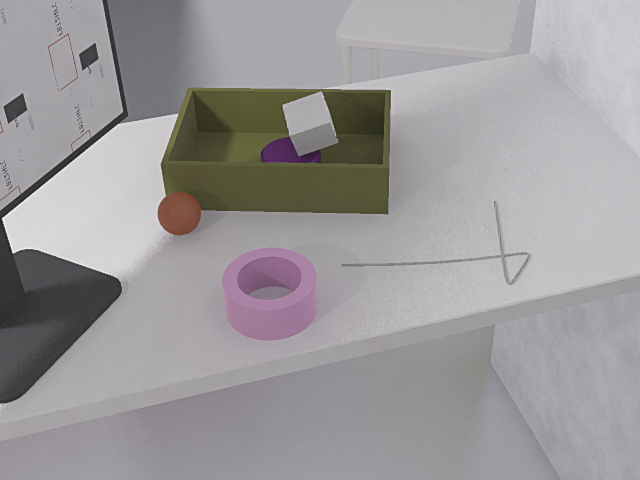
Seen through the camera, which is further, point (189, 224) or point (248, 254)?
point (189, 224)

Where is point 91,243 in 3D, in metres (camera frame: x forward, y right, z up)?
(1.214, -0.299, -0.005)

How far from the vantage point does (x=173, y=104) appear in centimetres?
299.7

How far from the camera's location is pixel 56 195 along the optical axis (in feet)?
4.263

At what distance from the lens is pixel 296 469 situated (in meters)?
1.871

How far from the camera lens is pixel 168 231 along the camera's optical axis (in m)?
1.202

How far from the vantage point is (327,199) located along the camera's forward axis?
1236 millimetres

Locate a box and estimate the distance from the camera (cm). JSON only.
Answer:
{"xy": [309, 124], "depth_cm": 125.9}

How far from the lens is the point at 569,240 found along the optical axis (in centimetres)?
119.1

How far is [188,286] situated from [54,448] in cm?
95.5

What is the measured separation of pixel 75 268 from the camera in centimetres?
116.0

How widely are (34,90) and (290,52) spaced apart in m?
2.299

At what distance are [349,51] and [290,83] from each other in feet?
2.407

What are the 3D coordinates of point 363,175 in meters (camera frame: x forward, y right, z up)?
(1.207, 0.057, 0.084)

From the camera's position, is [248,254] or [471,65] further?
[471,65]

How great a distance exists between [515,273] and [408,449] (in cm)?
85.3

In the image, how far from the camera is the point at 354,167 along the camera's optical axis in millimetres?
1201

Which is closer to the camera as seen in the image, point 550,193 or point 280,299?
point 280,299
